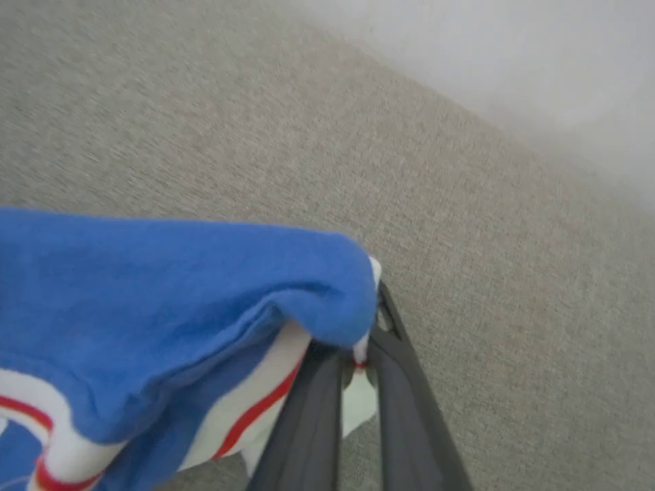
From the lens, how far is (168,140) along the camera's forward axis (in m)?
0.178

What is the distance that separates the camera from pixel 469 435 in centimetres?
15.8

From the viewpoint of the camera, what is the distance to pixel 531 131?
328 mm

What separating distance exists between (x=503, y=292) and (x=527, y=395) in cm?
5.6

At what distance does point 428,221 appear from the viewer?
189mm

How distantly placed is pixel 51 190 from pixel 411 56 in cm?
31.1

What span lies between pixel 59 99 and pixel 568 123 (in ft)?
1.264

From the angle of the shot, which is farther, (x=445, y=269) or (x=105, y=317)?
(x=445, y=269)

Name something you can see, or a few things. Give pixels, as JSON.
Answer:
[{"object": "garment", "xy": [132, 287]}]

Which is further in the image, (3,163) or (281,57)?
(281,57)

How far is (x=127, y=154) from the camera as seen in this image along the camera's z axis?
172mm

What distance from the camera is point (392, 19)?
11.88 inches

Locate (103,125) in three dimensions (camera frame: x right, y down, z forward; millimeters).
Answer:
(-111, -60, 175)

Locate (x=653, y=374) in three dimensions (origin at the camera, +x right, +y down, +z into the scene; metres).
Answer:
(0.205, 0.082, 0.188)

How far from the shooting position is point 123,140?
0.572 feet

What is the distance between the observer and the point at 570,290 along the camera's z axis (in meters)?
0.193

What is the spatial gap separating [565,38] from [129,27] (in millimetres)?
302

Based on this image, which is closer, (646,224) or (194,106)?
(194,106)
